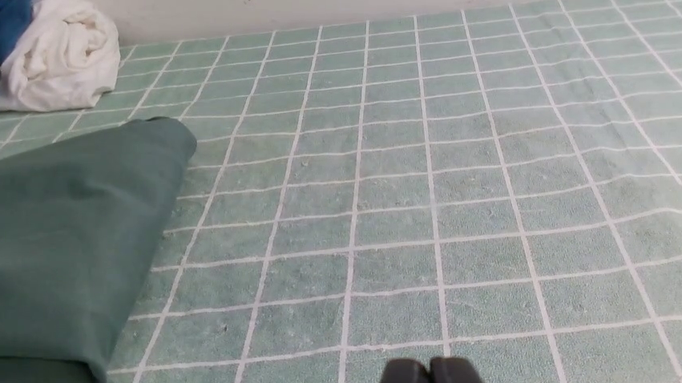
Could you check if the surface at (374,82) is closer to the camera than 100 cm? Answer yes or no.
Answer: Yes
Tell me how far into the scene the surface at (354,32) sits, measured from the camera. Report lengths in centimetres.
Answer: Close to 72.7 cm.
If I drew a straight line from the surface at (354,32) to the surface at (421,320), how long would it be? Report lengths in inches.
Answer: 17.2 in
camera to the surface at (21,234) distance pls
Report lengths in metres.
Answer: 0.387 m, roughly.
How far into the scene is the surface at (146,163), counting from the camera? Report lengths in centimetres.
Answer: Approximately 44.5 cm.
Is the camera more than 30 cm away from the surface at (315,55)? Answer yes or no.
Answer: Yes
